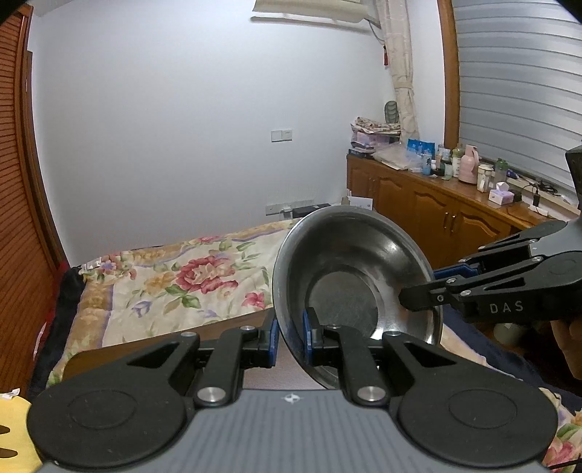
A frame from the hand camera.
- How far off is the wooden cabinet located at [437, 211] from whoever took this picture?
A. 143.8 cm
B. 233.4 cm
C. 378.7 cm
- A. 143.8 cm
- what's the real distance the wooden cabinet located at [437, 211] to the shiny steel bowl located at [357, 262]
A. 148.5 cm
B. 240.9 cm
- A. 148.5 cm
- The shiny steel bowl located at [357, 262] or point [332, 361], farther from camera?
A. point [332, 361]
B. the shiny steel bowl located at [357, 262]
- B. the shiny steel bowl located at [357, 262]
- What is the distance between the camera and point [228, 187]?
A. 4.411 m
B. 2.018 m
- B. 2.018 m
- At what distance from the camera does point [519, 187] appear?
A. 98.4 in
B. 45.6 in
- B. 45.6 in
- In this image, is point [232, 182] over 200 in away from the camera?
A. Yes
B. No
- B. No
